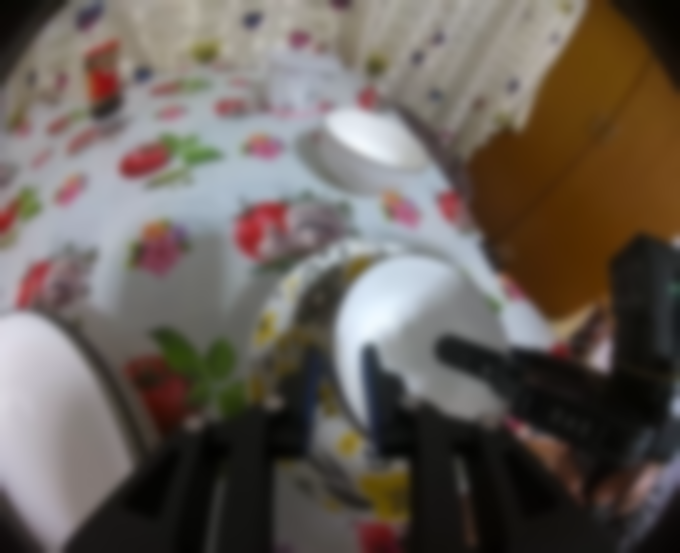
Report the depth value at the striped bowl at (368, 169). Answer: ~21.0 centimeters
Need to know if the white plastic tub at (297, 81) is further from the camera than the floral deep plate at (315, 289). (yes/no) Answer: yes
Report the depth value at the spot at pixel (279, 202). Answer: ~23.2 centimeters
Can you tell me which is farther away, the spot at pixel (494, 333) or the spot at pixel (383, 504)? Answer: the spot at pixel (494, 333)
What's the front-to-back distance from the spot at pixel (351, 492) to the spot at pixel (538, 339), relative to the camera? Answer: ~13.2 centimeters
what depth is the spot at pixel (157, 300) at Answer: ~15.6 centimeters
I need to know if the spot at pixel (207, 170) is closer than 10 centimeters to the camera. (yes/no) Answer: no
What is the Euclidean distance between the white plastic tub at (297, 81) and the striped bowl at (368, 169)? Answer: ~20.1 centimeters
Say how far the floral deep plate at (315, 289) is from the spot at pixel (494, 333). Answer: ~12.3 centimeters
